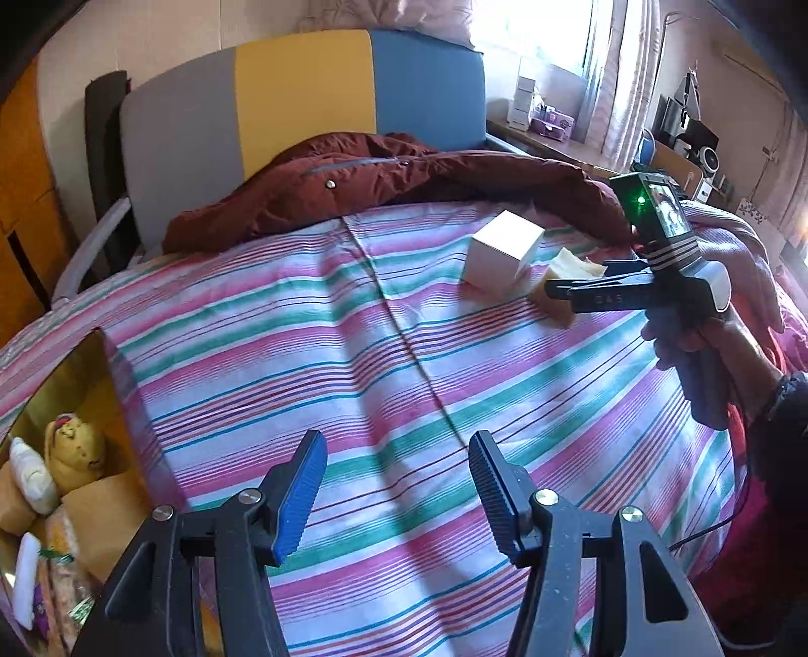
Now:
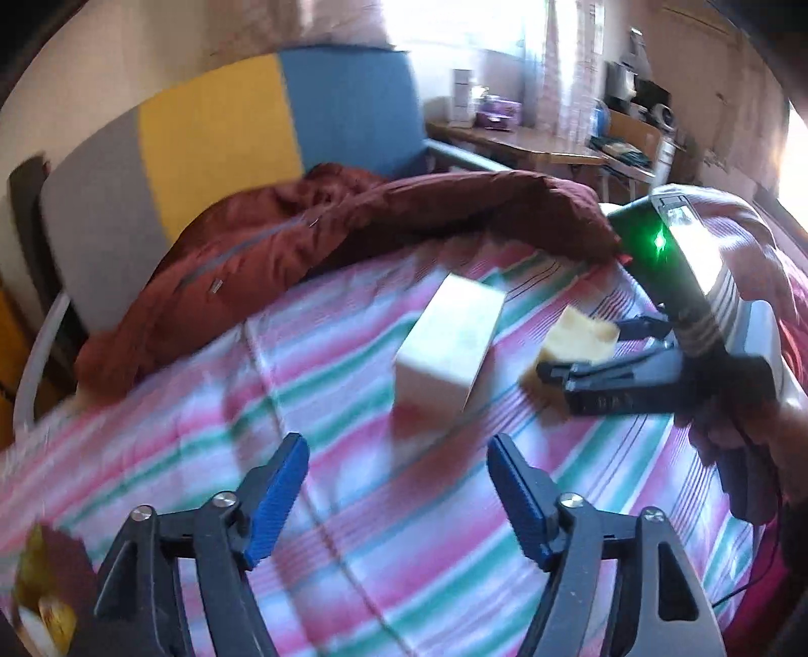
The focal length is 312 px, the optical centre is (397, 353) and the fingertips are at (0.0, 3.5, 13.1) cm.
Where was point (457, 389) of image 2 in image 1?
[509, 265]
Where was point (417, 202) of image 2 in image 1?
[484, 167]
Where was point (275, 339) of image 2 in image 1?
[369, 230]
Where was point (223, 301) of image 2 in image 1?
[334, 197]
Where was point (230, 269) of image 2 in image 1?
[344, 174]
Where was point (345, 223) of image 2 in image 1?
[429, 168]
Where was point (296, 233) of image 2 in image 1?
[393, 166]
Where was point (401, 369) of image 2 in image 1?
[472, 247]
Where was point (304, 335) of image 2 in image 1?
[393, 232]
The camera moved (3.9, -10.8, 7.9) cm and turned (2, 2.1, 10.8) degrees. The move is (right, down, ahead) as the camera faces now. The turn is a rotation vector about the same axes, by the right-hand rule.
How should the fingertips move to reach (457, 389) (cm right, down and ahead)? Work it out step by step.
Same point in image 1: (509, 265)
Lens distortion: too large to triangulate
Estimated depth ~ 18.3 cm
Right of the camera = (x - centre x) * depth / focal length = (457 - 397) * 18.3 / 312 = 3.5 cm
Down from the camera = (y - centre y) * depth / focal length = (389 - 353) * 18.3 / 312 = 2.1 cm
Offset = (right, down, depth) - fingertips = (3.5, 2.1, 18.3) - (0.0, 3.5, 13.1) = (3.5, -1.4, 5.2) cm
Between the fingers? no
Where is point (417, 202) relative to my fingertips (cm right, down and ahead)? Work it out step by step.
Same point in image 1: (484, 167)
Lens distortion: too large to triangulate
Estimated depth ~ 30.5 cm
Right of the camera ~ 2.2 cm
Down from the camera ~ -16.1 cm
Offset = (right, down, depth) - fingertips = (2.2, -16.1, 30.5) - (0.0, 3.5, 13.1) = (2.2, -19.6, 17.4) cm
Between the fingers? no
